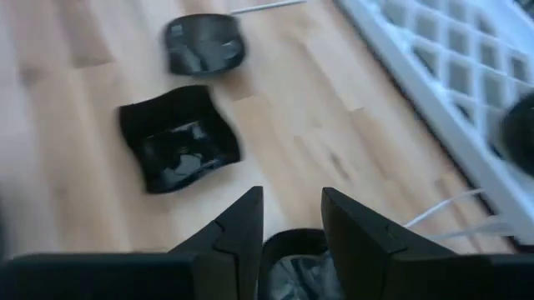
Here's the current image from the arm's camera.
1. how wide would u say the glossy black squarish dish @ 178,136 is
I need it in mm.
That'd be about 82 mm.
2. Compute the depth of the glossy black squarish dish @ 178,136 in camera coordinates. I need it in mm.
The depth is 260 mm.
